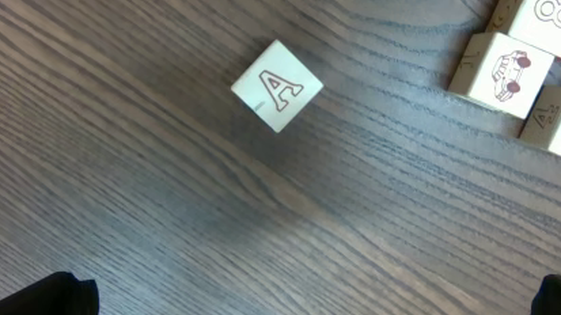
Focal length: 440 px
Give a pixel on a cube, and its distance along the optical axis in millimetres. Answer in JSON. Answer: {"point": [279, 86], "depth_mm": 193}
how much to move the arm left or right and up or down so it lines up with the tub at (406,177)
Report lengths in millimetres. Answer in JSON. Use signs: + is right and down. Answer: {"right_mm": null, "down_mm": null}
